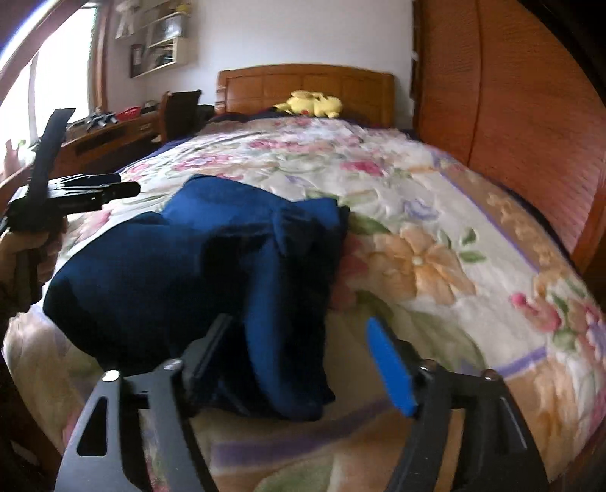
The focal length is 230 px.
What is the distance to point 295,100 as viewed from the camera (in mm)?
1276

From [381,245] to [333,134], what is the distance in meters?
1.046

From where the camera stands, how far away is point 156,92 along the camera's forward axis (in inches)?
55.63

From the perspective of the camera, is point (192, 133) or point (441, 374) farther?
point (192, 133)

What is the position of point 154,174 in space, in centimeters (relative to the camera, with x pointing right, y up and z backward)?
(-47.4, 27.1, -61.5)

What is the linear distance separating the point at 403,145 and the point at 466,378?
940 mm

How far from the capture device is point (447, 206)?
41.2cm

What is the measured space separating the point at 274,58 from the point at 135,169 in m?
1.374

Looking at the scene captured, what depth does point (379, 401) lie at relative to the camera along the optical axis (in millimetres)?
135

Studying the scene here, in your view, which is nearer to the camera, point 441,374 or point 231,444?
point 441,374

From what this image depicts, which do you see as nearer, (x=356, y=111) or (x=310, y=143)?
(x=310, y=143)

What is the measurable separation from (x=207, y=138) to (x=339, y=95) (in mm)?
988

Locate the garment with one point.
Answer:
[212,272]

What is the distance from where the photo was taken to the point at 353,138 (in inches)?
39.86

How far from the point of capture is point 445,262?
267mm

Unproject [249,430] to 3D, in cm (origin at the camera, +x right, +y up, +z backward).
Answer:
(-3.3, -11.0, -11.7)

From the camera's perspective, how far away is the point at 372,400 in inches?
5.33

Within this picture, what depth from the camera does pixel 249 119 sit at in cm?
133.5
